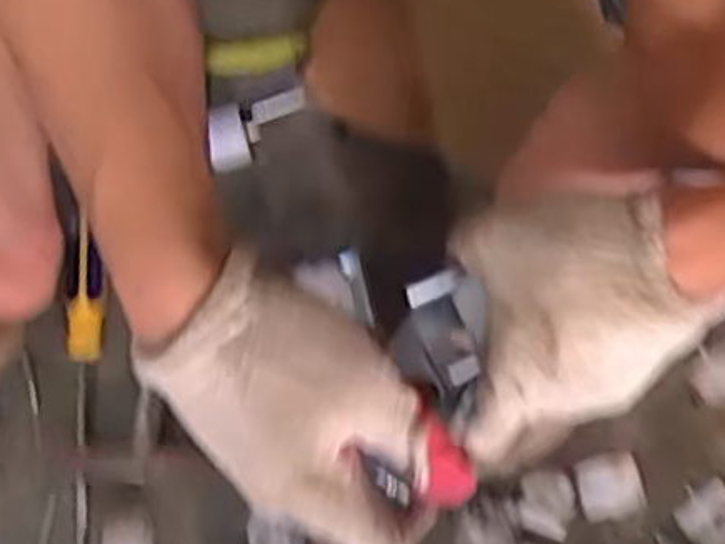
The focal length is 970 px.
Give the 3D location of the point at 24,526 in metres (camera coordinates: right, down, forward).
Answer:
(-0.193, 0.146, 0.576)

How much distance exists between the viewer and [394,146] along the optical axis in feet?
2.10

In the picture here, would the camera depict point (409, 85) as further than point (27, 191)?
Yes

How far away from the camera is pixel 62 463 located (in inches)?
23.01

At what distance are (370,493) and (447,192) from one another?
291 millimetres

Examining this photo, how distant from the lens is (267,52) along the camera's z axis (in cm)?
65.0

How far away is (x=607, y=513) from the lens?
540 mm

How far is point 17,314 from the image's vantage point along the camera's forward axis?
0.55m

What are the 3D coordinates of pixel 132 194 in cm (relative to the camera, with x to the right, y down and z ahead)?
(-8.0, -2.7, 34.7)

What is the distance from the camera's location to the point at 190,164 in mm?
365

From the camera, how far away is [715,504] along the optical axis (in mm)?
528

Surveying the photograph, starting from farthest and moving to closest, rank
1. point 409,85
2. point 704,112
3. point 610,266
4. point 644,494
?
1. point 409,85
2. point 644,494
3. point 610,266
4. point 704,112

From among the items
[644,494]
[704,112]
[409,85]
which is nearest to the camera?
[704,112]

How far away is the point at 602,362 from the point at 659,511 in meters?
0.20

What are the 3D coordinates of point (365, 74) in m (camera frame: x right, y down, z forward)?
(0.003, -0.131, 0.647)

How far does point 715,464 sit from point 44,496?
1.287 feet

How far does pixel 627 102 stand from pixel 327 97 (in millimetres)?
278

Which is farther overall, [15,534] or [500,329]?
[15,534]

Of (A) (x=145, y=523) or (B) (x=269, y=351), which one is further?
(A) (x=145, y=523)

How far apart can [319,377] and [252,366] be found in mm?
24

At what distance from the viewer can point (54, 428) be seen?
59.0cm

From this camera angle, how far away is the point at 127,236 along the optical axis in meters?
0.35

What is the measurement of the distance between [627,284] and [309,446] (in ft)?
0.43
